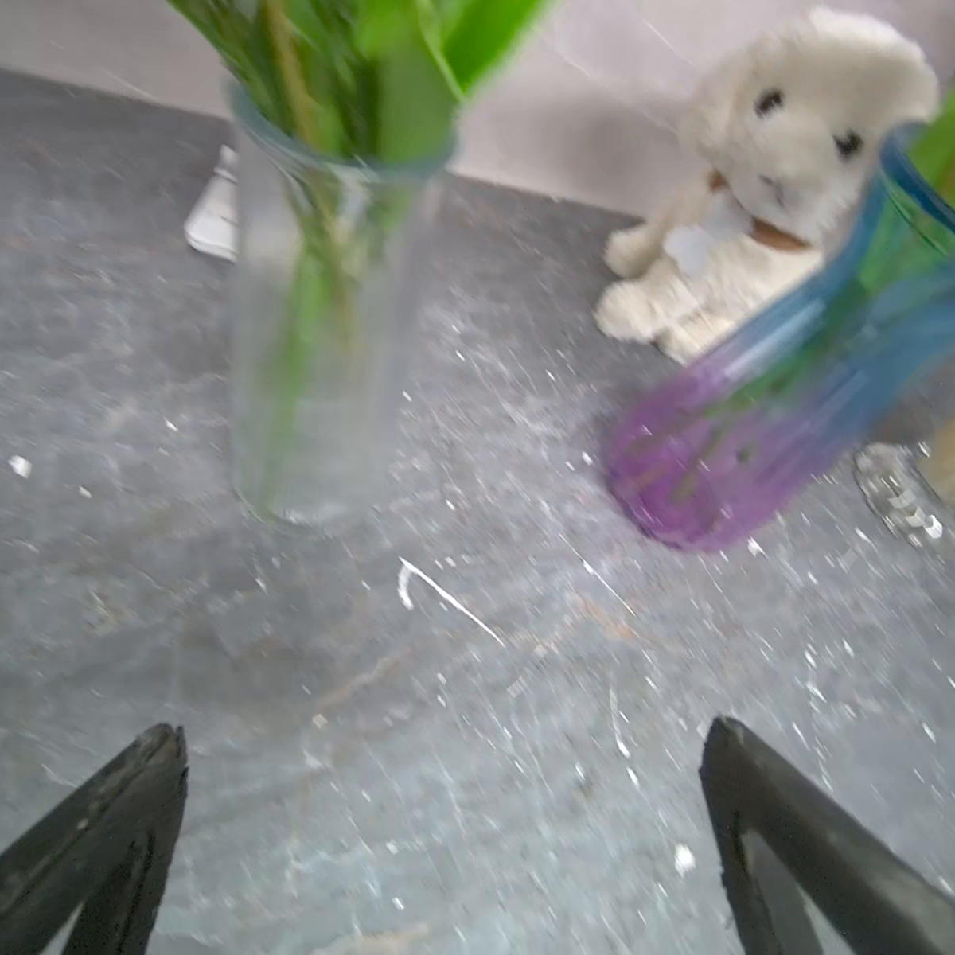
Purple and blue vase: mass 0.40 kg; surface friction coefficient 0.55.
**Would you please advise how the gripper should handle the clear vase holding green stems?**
Grip it gently around its body and keep it upright so that it doesn't tip or crack.

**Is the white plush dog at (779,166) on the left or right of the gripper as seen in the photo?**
right

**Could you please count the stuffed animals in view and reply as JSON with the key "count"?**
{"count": 1}

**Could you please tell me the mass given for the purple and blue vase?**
The mass given for the purple and blue vase is 0.40 kg.

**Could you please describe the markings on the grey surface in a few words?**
White specks and scratch-like streaks

